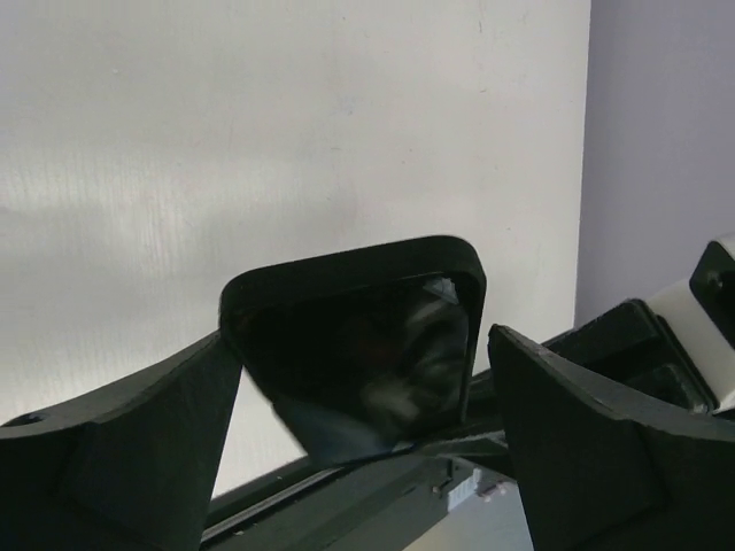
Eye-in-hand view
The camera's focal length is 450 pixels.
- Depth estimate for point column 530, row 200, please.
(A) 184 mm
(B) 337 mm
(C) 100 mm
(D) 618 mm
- (D)
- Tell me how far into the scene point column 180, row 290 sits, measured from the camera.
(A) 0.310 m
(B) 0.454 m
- (A)
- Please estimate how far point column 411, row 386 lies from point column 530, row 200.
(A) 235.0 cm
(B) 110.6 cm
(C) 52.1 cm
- (C)
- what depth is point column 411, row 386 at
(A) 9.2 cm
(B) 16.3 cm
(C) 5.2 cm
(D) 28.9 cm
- (B)
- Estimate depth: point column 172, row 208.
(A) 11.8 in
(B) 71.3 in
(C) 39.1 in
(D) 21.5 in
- (A)
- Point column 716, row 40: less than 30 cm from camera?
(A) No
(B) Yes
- (A)
